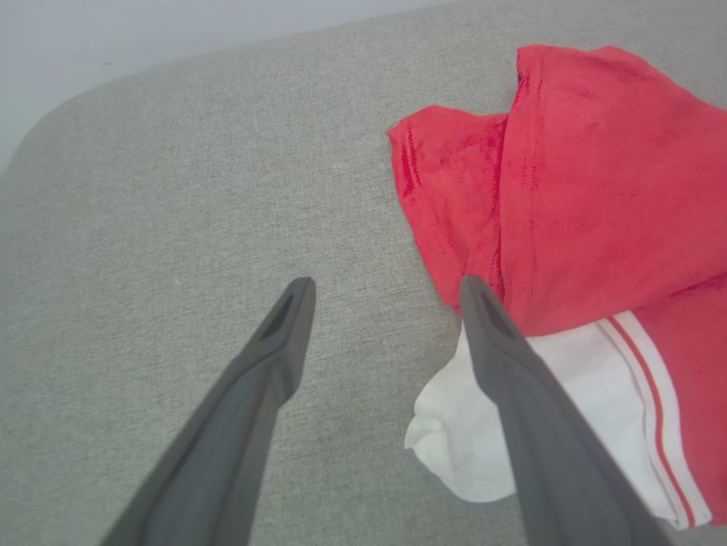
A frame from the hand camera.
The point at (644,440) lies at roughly 158 millimeters from the camera.
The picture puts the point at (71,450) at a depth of 210 millimeters.
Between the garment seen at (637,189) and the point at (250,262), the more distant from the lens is the point at (250,262).
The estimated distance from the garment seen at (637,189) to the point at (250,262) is 222 millimeters.
